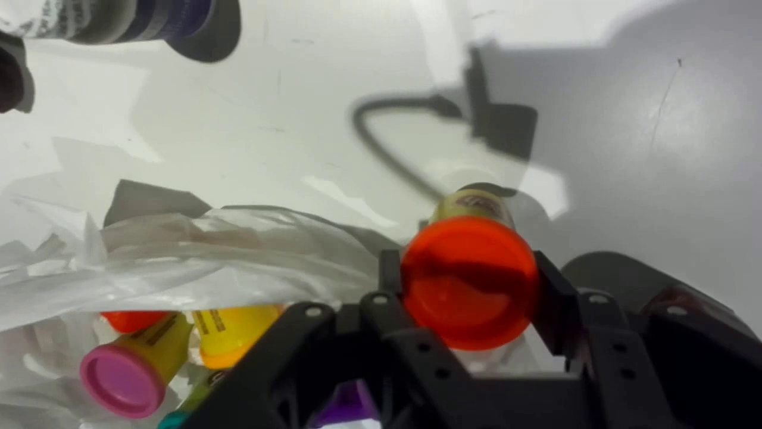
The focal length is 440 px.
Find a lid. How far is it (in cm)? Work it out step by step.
Pixel: (469, 267)
Edge pixels: (470, 215), (470, 350)
Size in pixels = 350 - 215 = 135 px
True size ≈ 4.7 cm
Depth = focal length * true size / size in pixels = 440 * 4.7 / 135 = 15.3 cm
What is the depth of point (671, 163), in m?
0.196
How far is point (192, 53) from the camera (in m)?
0.220
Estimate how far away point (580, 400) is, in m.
0.089
